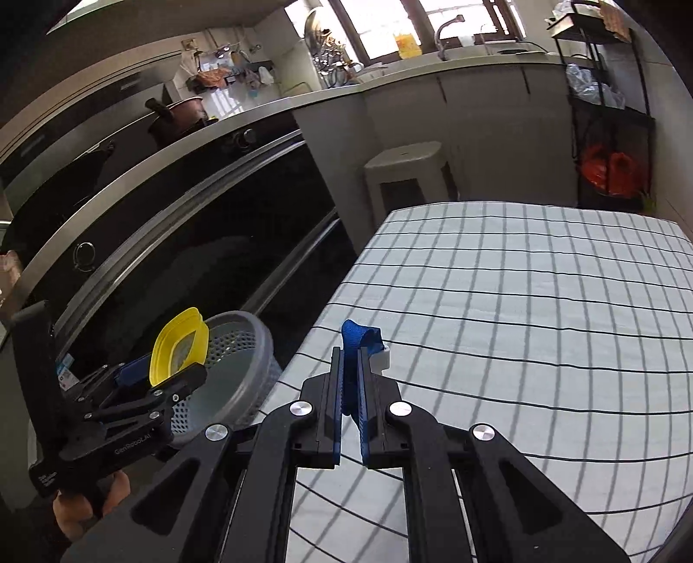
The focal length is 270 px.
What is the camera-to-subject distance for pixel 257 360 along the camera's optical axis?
33.4cm

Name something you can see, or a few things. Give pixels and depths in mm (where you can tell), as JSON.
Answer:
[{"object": "checked bench", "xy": [520, 324], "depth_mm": 249}, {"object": "blue strap", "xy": [357, 335]}]

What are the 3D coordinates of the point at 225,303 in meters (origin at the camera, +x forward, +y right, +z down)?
(0.565, -0.281, 0.017)

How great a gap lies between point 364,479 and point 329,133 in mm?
937

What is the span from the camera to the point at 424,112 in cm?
87.9

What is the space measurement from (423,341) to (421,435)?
0.234 metres

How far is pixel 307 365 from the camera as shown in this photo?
1.072ft

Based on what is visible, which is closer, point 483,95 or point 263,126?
point 263,126

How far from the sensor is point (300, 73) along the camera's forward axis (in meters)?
1.080

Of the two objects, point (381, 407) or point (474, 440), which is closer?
point (474, 440)

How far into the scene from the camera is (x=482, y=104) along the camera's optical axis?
0.732 meters

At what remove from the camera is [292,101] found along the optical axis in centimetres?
62.3

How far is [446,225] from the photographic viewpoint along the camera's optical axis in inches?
17.42

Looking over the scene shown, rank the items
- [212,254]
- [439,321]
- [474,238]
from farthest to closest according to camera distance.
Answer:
[212,254], [474,238], [439,321]

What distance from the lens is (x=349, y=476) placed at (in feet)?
0.665

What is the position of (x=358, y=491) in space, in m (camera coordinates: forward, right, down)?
(0.188, 0.009, 0.172)

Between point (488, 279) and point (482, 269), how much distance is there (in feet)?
0.072
